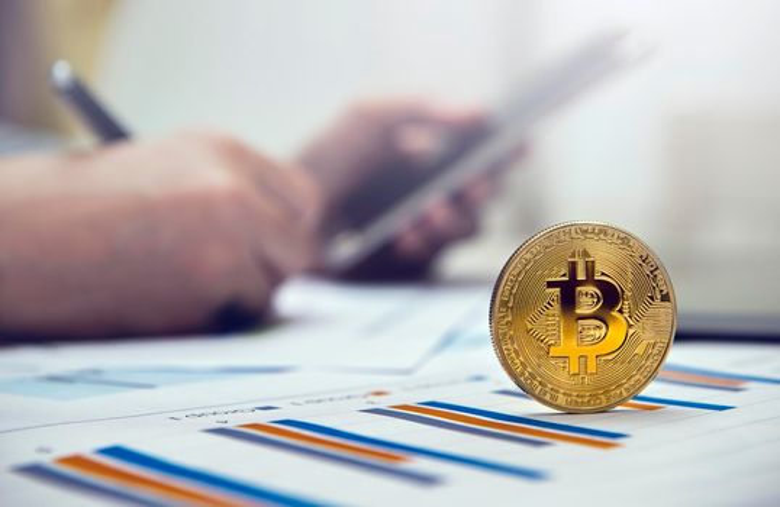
which one closer to camera, the pen at (84, 103) or the spot at (400, 132)?

The pen at (84, 103)

What's the z-distance of the spot at (650, 297) from the camera (cm)?

50.5 cm

Give me the depth of the spot at (22, 306). In cm, please.

68.5 cm

Distance of the spot at (367, 257) from camera < 70 cm?

No

